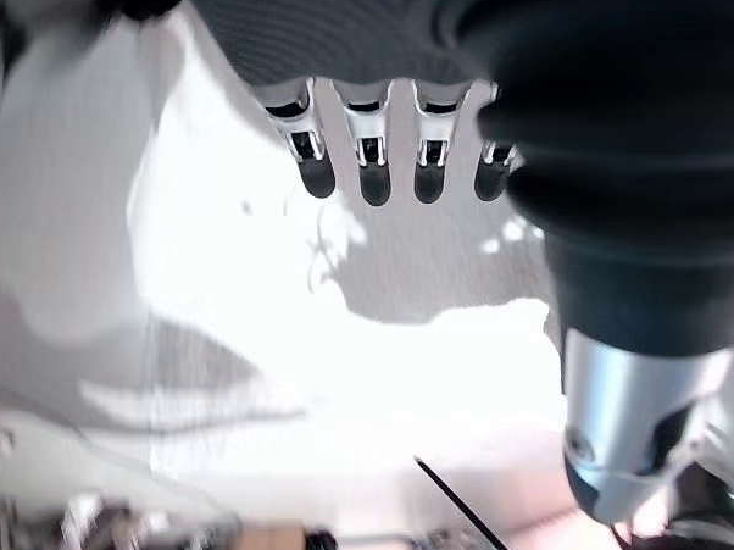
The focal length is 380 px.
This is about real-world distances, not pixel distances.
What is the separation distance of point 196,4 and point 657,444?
120 mm

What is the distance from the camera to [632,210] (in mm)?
53

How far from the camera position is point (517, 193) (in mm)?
67

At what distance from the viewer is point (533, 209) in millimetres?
64

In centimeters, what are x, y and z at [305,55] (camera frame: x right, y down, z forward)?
(-1.2, -4.3, 7.9)

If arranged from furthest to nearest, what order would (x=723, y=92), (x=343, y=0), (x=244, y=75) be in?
(x=244, y=75) > (x=343, y=0) > (x=723, y=92)

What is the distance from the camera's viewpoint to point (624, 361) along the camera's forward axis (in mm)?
64

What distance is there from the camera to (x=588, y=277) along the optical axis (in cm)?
6.2

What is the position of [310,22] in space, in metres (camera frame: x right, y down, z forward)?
(-0.010, -0.044, 0.070)

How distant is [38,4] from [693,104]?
0.938ft

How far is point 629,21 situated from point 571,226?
26mm

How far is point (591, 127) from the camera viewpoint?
0.051m

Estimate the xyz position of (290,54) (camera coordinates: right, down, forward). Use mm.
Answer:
(-15, -44, 79)

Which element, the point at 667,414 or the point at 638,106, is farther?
the point at 667,414

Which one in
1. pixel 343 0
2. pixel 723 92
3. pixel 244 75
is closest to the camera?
pixel 723 92

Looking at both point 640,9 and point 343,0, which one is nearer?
point 640,9

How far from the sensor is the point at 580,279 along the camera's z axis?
64 millimetres

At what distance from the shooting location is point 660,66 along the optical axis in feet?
0.144

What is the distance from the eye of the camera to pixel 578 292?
6.6 centimetres

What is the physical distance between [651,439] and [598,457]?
1.2 centimetres

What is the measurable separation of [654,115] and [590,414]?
0.191 feet
